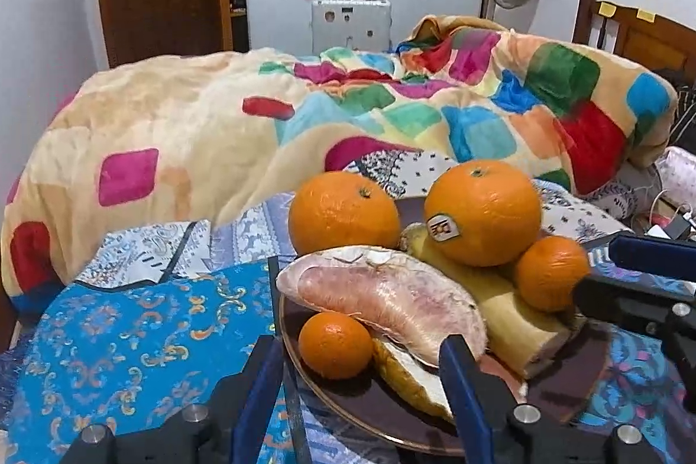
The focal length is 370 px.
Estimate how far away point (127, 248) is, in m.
0.319
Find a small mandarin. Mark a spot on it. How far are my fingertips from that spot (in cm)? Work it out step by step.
Where the fingertips would meet: pixel (361, 345), depth ≈ 13.1 cm
Small mandarin: pixel (336, 345), depth ≈ 15.4 cm
Ahead = object depth - fingertip depth = 15.4 - 13.1 = 2.3 cm
Right of the fingertips ≈ -1.1 cm
Down from the fingertips ≈ 0.6 cm
Straight-line distance = √(ahead² + right² + down²) = √(2.3² + (-1.1)² + 0.6²) = 2.6 cm
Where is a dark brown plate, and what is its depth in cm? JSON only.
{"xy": [364, 421], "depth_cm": 14.3}
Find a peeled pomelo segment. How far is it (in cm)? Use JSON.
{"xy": [385, 294], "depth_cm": 17.0}
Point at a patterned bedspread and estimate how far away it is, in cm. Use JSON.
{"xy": [124, 343], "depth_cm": 18.9}
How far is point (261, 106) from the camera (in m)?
0.508
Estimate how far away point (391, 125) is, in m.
0.503
